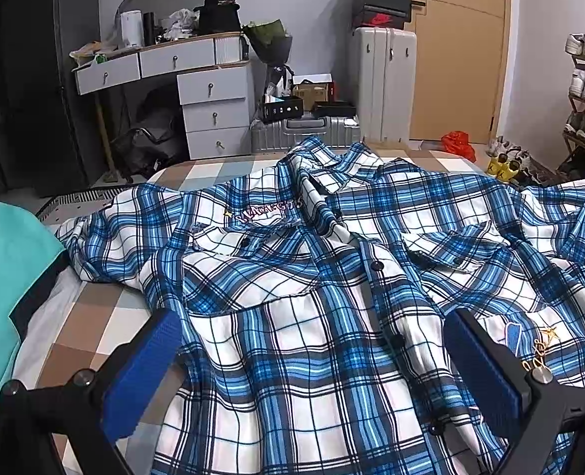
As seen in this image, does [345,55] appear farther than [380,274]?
Yes

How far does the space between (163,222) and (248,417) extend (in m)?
0.33

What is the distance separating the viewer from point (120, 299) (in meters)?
0.38

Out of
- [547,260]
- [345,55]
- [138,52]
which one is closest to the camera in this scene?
[547,260]

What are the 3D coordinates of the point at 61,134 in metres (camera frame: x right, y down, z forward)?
(-1.308, -0.543, 1.289)

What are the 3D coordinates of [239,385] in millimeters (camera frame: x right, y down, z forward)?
(-52, 139, 264)

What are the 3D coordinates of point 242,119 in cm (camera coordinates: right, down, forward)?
(-23.4, -53.1, 131.4)

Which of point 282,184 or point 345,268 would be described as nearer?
point 345,268

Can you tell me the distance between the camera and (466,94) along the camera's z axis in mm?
1735

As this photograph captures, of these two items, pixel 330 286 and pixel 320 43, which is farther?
pixel 320 43

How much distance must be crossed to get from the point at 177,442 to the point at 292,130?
47.86 inches

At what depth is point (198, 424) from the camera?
8.53 inches

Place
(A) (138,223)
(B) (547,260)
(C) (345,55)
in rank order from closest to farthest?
(B) (547,260) < (A) (138,223) < (C) (345,55)

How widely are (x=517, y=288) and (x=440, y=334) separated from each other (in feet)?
0.52

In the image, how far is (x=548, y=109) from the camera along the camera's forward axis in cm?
127.8

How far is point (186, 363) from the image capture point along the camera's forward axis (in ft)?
0.85

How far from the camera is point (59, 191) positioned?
1488 millimetres

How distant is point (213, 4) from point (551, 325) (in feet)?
5.35

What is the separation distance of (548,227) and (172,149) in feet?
5.21

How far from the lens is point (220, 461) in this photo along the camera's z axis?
19.1 cm

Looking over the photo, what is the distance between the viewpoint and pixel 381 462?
0.18 meters

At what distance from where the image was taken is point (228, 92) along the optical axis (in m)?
1.24

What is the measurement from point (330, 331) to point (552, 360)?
9.82 inches
